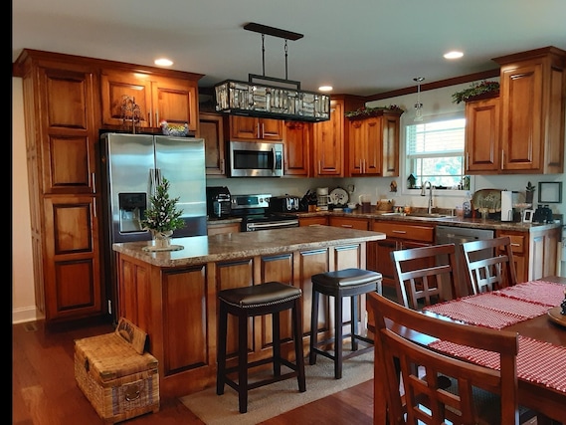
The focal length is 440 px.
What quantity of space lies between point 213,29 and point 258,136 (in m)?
2.24

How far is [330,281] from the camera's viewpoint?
294 centimetres

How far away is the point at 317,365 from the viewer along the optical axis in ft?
10.4

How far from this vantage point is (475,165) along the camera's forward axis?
4420 mm

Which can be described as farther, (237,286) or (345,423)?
(237,286)

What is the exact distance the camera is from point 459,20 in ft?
10.3

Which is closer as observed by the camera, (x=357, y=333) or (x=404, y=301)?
(x=404, y=301)

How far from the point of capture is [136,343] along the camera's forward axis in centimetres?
275

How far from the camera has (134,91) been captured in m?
4.36

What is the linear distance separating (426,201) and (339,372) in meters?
3.05

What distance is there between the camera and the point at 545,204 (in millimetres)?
4235

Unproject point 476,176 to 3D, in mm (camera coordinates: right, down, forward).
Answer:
(2118, -391, 4790)

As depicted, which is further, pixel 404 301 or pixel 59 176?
pixel 59 176

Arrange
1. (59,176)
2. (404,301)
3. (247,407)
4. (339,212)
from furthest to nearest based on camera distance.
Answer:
(339,212) > (59,176) > (247,407) > (404,301)

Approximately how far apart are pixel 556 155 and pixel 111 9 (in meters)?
3.84

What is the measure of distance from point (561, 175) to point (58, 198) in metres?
4.61

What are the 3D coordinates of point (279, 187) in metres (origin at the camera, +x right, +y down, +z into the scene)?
(-0.05, -0.34, 6.17)

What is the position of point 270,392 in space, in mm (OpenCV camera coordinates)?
(-81, 1130, 2790)

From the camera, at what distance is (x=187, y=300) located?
9.13 feet

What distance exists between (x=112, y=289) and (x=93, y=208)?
2.50ft

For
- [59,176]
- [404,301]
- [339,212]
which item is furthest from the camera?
[339,212]

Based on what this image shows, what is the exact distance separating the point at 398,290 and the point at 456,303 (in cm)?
27

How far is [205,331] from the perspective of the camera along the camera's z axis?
2.87 m
